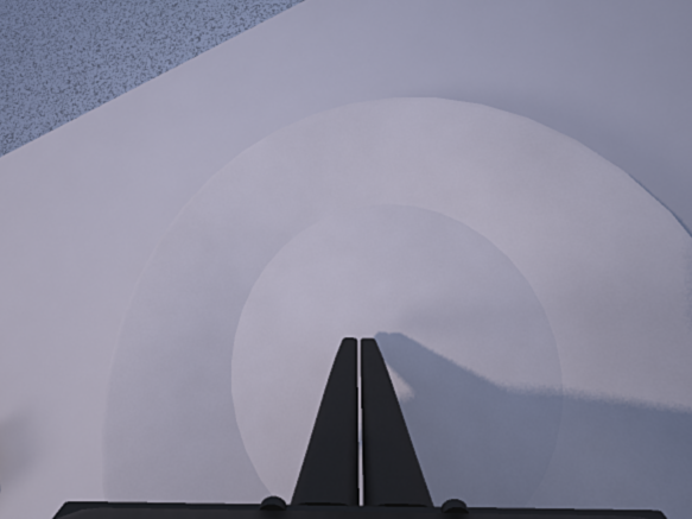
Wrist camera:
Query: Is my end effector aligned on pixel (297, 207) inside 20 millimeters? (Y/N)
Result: N
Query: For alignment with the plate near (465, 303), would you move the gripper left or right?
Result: right
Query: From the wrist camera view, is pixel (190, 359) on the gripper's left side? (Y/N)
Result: Y
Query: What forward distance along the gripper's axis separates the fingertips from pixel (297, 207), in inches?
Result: 2.2 inches
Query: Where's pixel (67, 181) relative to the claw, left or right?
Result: left
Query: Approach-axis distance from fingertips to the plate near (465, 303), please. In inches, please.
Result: 0.5 inches
